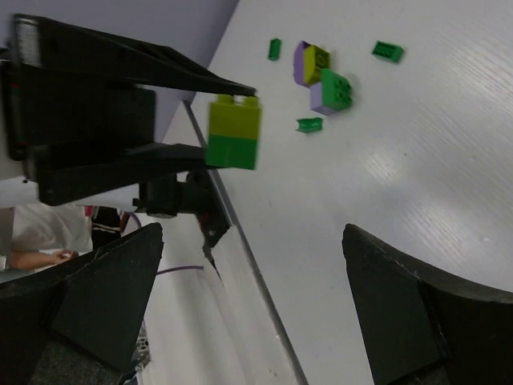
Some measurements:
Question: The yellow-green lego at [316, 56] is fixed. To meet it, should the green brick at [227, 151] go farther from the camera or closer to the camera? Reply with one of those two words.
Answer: Farther

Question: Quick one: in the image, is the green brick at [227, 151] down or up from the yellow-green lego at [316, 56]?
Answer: Down

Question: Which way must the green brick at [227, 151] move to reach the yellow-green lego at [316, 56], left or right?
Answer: Right

